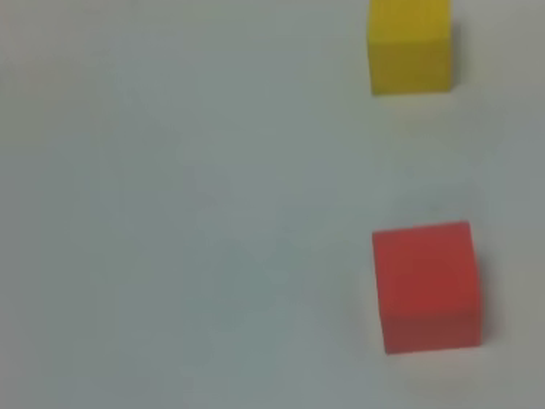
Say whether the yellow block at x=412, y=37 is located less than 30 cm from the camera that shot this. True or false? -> false
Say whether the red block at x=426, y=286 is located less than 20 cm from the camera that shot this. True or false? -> false
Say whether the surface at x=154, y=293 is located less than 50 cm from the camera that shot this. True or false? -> true
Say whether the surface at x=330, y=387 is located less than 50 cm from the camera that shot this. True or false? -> true
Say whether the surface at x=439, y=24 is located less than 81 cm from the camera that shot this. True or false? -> true
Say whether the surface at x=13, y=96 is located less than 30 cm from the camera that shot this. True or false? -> false
